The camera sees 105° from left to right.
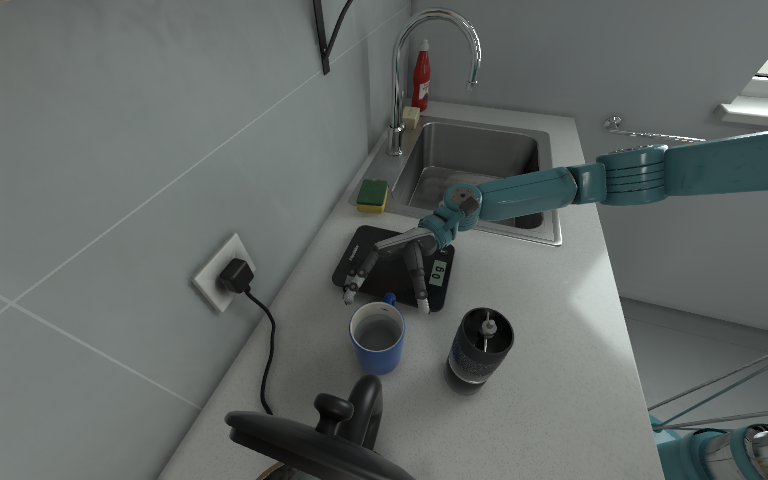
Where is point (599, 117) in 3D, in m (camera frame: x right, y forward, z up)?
(0.762, 1.044, 0.433)

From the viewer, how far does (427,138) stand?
1.070 metres

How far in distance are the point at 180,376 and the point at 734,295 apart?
215.5 centimetres

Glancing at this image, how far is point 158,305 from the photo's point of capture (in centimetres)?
33.0

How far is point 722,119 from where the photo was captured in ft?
2.947

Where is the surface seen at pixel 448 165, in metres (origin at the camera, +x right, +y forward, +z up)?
(0.247, 1.131, 0.285)

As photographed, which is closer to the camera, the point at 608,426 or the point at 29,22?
the point at 29,22

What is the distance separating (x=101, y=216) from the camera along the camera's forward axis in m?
0.257

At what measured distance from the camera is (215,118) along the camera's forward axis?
347 mm

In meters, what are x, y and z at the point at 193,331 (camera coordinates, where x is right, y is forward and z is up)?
(-0.250, 0.387, -0.120)

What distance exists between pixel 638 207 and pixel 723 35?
1.994 feet

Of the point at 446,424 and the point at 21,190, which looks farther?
the point at 446,424

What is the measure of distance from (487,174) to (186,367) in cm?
105.2

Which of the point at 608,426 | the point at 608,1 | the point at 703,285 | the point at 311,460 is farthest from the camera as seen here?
the point at 703,285

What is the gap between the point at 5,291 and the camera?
0.691ft

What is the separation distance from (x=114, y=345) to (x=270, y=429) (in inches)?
10.16

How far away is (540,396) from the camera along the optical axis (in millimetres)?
442

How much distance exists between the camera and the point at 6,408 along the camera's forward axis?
225 millimetres

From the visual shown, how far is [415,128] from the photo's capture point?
3.308 ft

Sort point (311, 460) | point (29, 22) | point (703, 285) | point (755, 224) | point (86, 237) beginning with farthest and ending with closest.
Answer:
point (703, 285), point (755, 224), point (86, 237), point (29, 22), point (311, 460)

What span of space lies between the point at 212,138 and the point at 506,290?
0.537 m

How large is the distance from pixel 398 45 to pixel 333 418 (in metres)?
0.766

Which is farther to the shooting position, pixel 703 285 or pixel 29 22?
pixel 703 285
